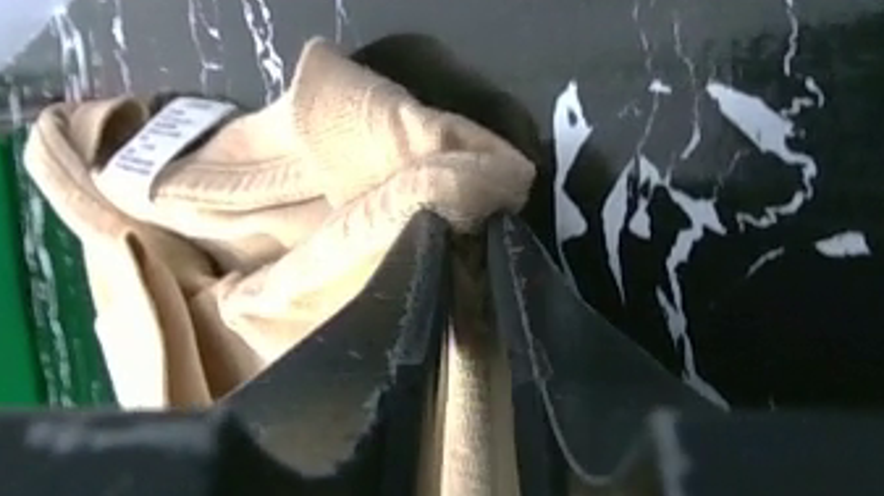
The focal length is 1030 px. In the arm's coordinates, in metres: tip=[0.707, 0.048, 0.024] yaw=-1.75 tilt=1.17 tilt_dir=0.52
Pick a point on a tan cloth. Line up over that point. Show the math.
Tan cloth: pixel (263, 229)
Going straight down, the gripper lands at: (467, 231)
Gap right in the image ≈ -0.067 m
Gap up in the image ≈ -0.011 m
Image right, in the arm's axes = (cos(yaw), sin(yaw)) = (cos(-1.75), sin(-1.75)) = (-0.178, -0.984)
Image up, in the arm's axes = (-sin(yaw), cos(yaw)) = (0.984, -0.178)
Move = gap right * image right + gap up * image up = -0.067 * (-0.178, -0.984) + (-0.011) * (0.984, -0.178) = (0.001, 0.068) m
New position = tip + move = (0.707, 0.048) + (0.001, 0.068) = (0.708, 0.116) m
Length of the move = sqrt(0.001^2 + 0.068^2) = 0.068 m
Lined up already (within 0.02 m)? 0.068 >= 0.02, so no
